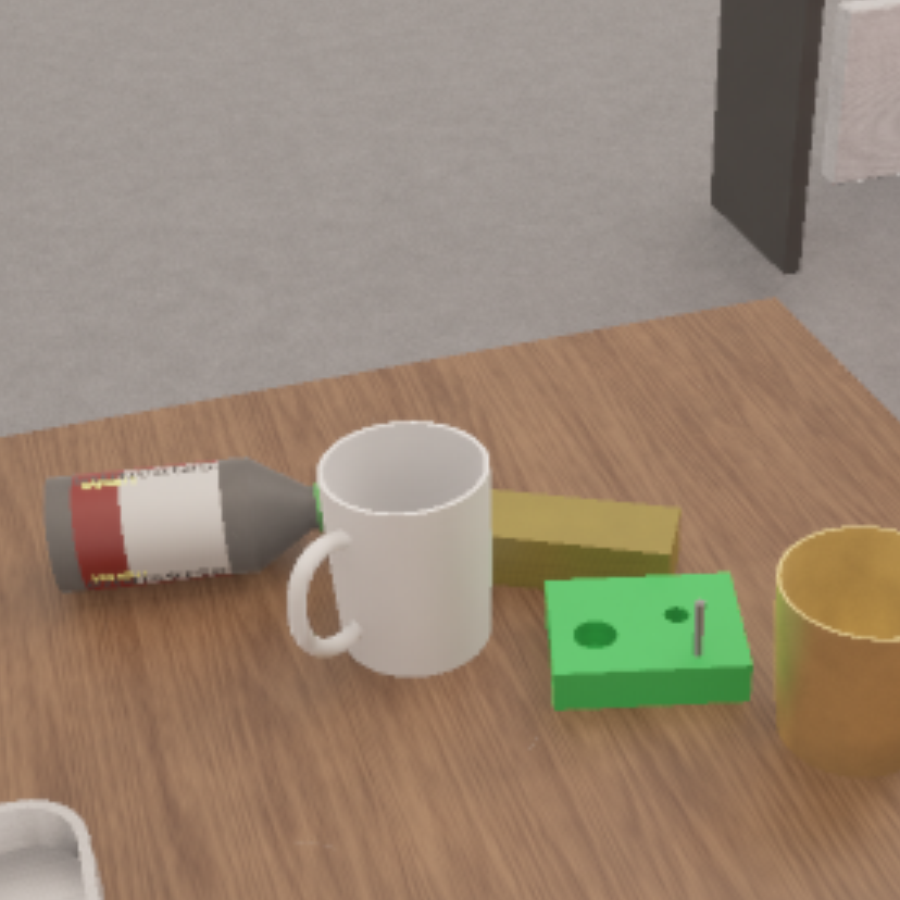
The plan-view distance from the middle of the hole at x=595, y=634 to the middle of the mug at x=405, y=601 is 4.2 in.
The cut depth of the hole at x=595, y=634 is 0.6 in.
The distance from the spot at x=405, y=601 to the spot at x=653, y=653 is 5.2 in.
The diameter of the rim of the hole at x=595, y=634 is 0.9 in.
